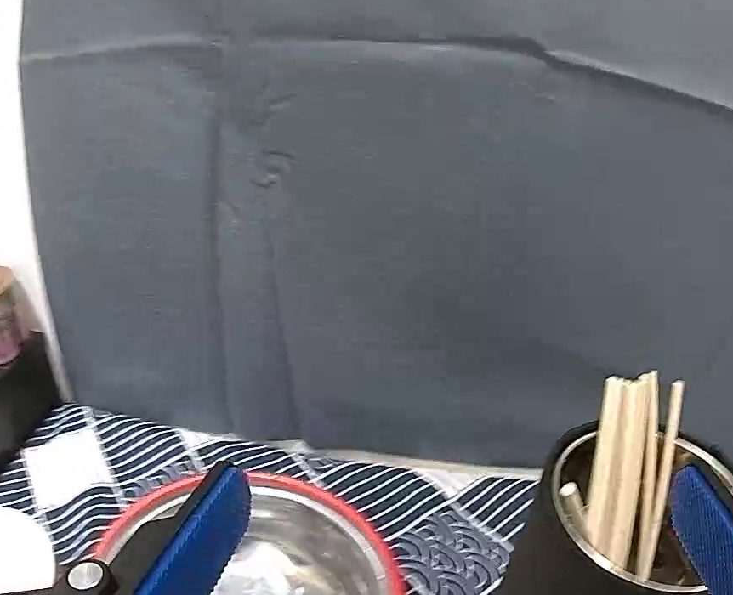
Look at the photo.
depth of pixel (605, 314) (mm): 330
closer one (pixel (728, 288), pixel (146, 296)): pixel (728, 288)
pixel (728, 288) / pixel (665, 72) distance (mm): 160
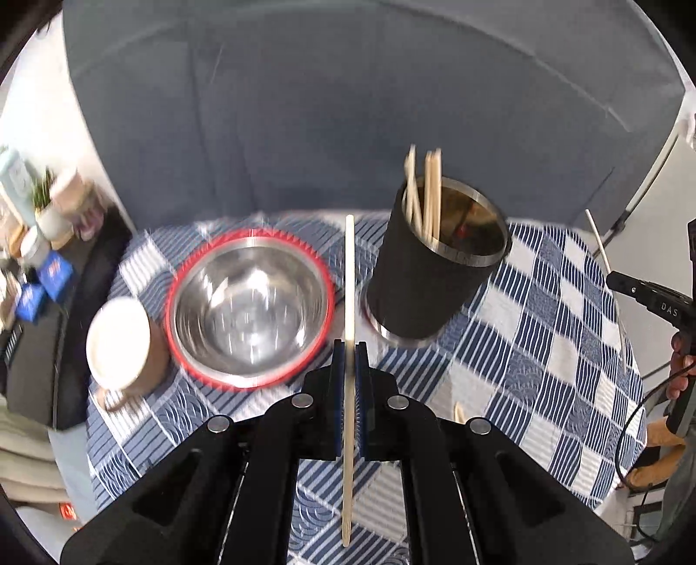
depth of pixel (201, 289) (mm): 274
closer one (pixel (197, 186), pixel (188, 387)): pixel (188, 387)
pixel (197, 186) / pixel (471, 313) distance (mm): 426
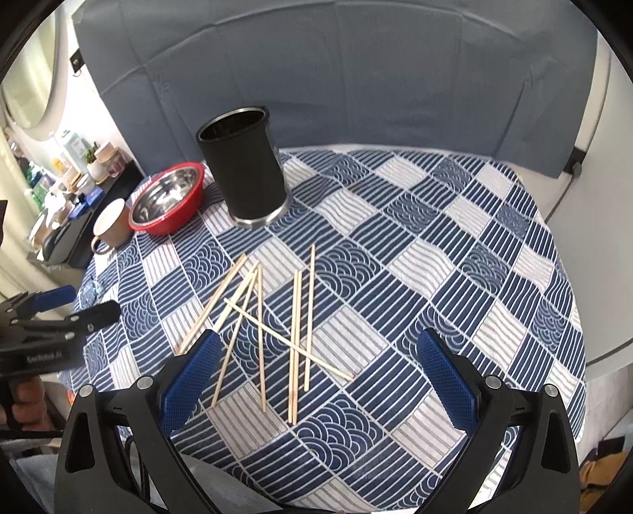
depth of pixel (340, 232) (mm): 357
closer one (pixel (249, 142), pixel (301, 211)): pixel (249, 142)
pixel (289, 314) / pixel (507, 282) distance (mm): 315
